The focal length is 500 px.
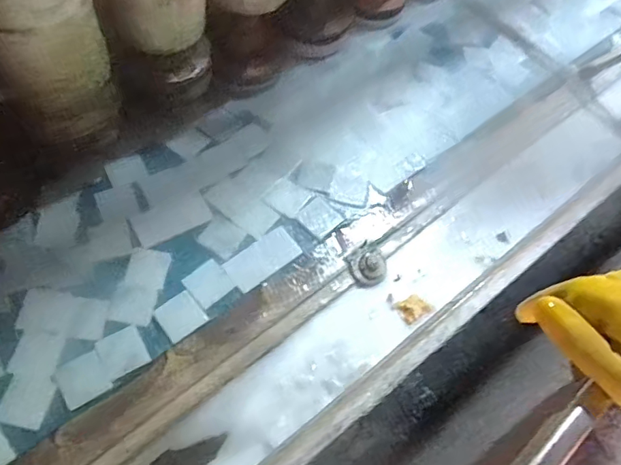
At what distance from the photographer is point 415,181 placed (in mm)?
679

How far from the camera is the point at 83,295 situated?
543 mm

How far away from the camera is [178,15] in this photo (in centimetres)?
50.1

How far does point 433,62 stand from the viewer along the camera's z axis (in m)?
0.763

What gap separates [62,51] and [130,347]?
0.304m

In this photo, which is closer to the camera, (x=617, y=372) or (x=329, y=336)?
(x=617, y=372)

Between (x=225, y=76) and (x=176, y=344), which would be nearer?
(x=176, y=344)

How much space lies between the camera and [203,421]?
1.739 feet

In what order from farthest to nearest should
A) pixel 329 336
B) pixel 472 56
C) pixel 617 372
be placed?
1. pixel 472 56
2. pixel 329 336
3. pixel 617 372

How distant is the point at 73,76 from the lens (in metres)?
0.467

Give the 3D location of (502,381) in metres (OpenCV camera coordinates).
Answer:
(0.313, 0.244, 0.837)

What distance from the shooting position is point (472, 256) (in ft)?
2.152

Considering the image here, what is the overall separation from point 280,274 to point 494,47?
1.674ft

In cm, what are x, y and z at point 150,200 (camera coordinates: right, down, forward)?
(-19.8, -4.0, 60.9)

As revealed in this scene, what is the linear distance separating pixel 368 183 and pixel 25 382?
45.8 cm

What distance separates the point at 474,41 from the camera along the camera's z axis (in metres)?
0.797

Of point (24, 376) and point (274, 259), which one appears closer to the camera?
point (24, 376)

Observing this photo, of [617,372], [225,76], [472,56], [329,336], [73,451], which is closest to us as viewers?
[617,372]

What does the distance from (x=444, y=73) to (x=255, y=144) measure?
0.316 meters

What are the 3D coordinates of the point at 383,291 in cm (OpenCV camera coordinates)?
(8.8, 7.2, 61.6)

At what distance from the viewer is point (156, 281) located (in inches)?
22.49

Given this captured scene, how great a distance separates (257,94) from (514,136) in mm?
379

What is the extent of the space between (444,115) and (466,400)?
46.5 cm
